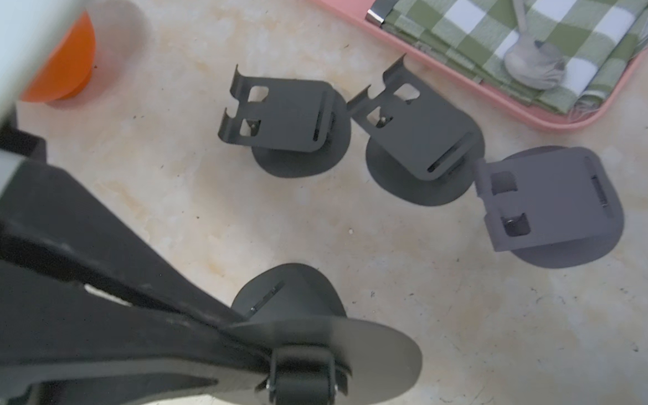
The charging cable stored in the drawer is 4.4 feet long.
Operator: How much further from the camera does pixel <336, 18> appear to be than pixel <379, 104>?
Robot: 5.6 cm
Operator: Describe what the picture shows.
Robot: A robot's gripper is over a pale mottled surface with several grey stands with rounded bases, near a pink tray holding a green and white checked cloth and a metal utensil, with an orange object at the upper left.
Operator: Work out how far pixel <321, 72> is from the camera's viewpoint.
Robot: 32.7 cm
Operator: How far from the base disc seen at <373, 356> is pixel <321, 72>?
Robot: 25.9 cm
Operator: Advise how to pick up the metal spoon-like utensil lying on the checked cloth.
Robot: Grip it by its handle.
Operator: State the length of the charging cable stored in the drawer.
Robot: 4.4 feet
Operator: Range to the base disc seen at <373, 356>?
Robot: 11.3 cm
